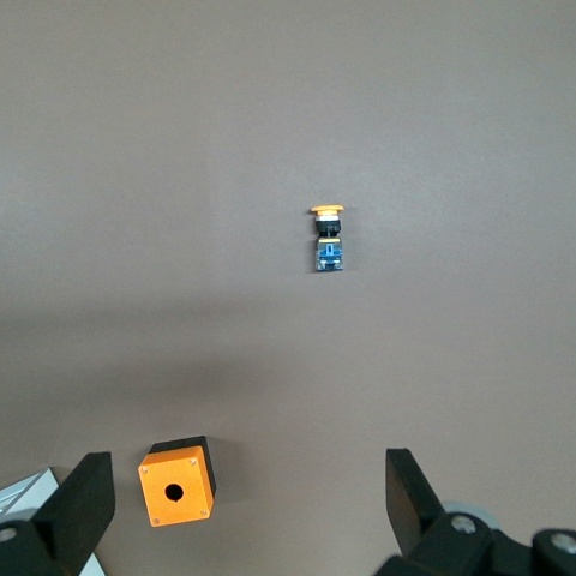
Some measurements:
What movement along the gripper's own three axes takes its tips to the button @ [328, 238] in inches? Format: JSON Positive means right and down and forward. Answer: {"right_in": 2.8, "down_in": -3.0, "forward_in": 15.3}
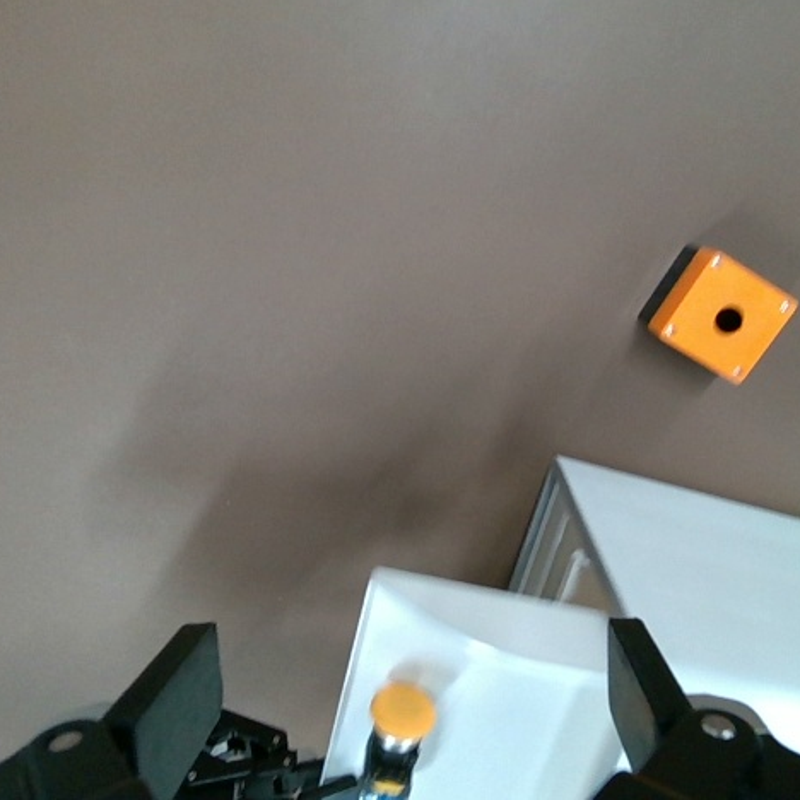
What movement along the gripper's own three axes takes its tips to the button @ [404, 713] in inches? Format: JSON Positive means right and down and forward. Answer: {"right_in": -0.7, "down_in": 5.7, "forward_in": 7.5}
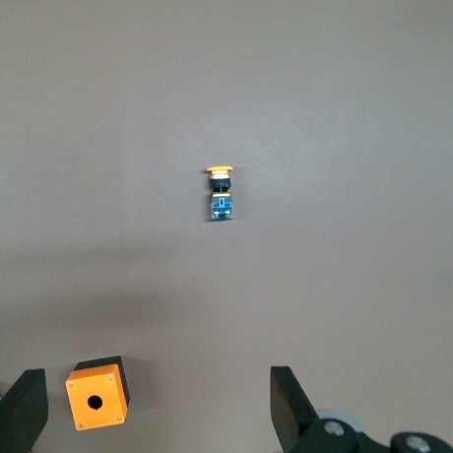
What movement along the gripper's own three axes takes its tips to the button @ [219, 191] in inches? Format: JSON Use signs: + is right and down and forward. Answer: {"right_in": 2.6, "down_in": -3.1, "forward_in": 15.4}
